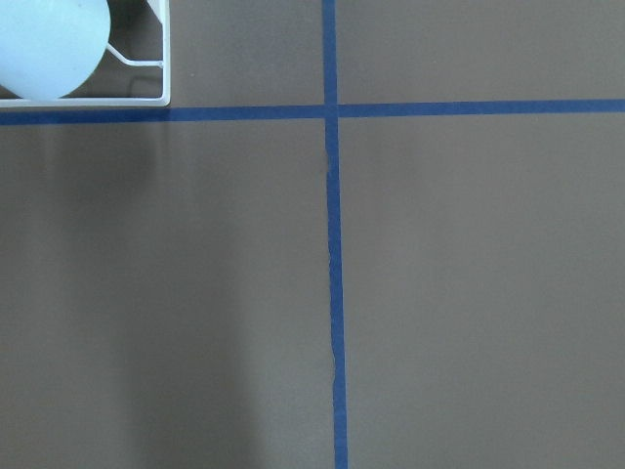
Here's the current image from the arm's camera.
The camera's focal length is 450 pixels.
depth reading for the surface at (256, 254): 13.2 inches
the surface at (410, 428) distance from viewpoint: 13.5 inches
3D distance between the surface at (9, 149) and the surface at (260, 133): 7.2 inches
